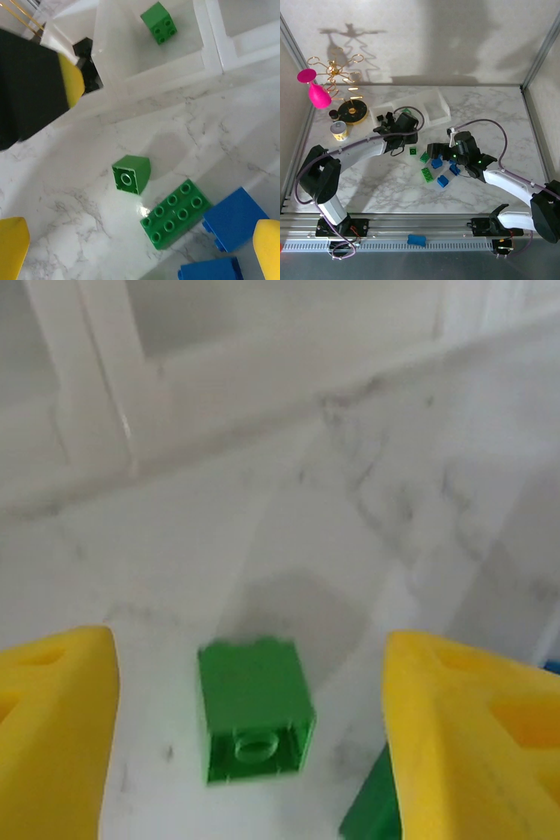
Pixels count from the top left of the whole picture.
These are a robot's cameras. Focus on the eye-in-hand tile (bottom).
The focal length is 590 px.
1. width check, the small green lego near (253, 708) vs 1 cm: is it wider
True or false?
True.
